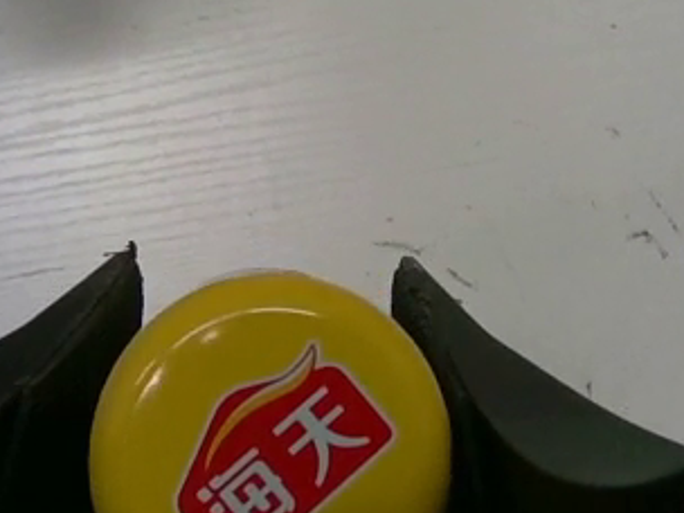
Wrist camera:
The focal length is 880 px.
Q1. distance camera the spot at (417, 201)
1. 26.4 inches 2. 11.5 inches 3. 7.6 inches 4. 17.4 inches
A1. 2

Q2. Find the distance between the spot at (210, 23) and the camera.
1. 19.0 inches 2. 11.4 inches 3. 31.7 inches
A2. 2

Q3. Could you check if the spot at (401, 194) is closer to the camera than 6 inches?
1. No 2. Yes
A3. 1

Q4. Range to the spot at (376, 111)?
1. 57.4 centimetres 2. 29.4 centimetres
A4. 2

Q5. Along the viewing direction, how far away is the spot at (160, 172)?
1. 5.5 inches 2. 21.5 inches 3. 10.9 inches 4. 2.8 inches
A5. 3

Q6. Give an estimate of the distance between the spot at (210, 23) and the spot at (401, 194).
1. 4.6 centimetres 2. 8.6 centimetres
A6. 2

